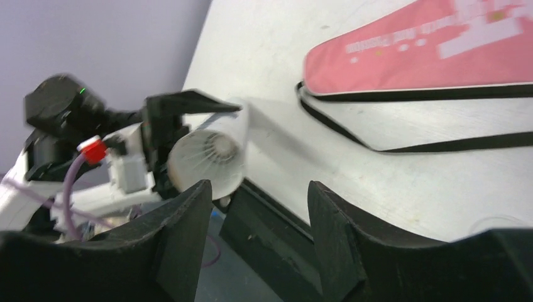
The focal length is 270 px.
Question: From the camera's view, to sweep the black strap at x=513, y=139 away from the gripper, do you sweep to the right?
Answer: yes

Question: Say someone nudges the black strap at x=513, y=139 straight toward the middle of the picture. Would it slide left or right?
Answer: left

